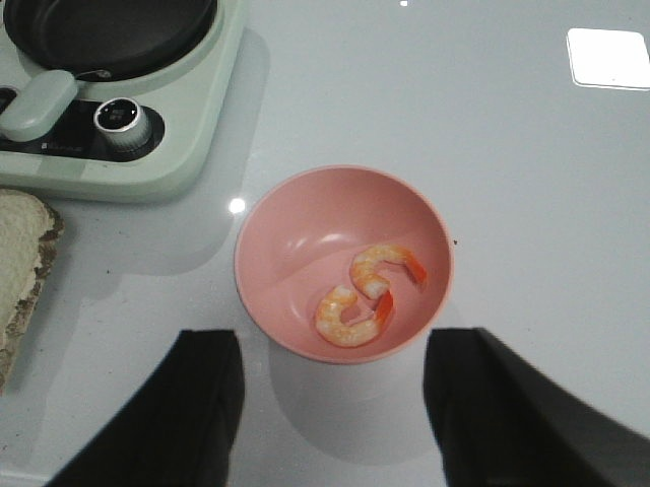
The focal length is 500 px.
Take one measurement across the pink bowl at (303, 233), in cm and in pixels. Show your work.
Real size: about 13.2 cm
Opposite edges: (235, 264), (452, 264)
Apparent size = 452 - 235 = 217 px
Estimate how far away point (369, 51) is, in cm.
47.6
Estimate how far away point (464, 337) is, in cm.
10.6
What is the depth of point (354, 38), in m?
0.485
